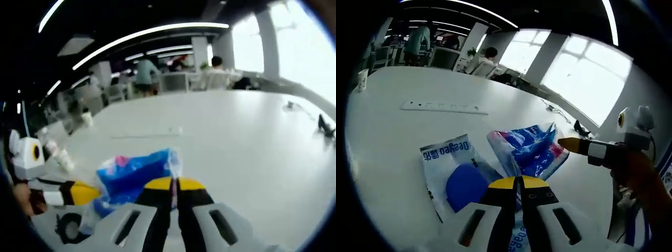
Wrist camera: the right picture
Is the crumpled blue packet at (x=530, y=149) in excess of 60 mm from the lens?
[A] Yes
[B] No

A

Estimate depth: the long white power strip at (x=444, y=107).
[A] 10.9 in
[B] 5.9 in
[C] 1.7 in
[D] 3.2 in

A

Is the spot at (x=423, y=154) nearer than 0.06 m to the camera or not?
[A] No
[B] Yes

A

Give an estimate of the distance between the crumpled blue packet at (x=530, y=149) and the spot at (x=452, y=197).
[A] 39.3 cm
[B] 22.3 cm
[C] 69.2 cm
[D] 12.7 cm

D

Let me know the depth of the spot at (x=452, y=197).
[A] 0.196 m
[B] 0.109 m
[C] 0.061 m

B

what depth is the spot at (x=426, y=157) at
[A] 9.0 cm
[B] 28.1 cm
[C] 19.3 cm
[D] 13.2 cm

D

